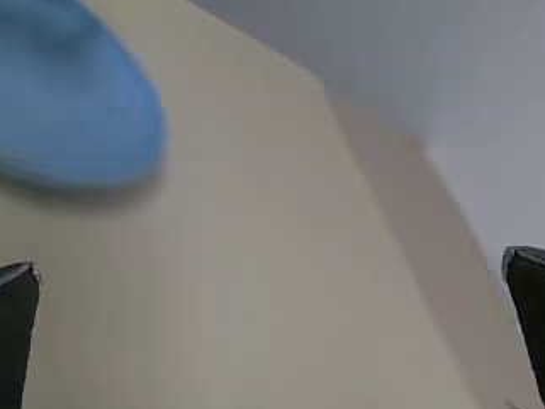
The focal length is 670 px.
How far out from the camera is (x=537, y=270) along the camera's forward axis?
3.72 inches

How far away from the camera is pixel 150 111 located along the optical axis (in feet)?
1.388

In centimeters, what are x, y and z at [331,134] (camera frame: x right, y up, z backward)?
(5.7, 6.7, -67.0)

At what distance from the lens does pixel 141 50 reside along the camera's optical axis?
51.1 cm

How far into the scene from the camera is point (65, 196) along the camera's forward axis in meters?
0.329

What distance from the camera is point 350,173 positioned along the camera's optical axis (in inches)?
24.80

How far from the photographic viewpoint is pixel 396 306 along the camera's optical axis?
1.657 ft

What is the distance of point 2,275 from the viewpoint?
8.5 centimetres

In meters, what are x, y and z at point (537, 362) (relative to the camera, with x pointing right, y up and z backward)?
(0.036, -0.022, -0.095)

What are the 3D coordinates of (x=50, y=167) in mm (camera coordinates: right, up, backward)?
(-108, 18, -319)

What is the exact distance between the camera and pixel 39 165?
12.32 inches

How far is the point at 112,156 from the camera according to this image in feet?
1.206
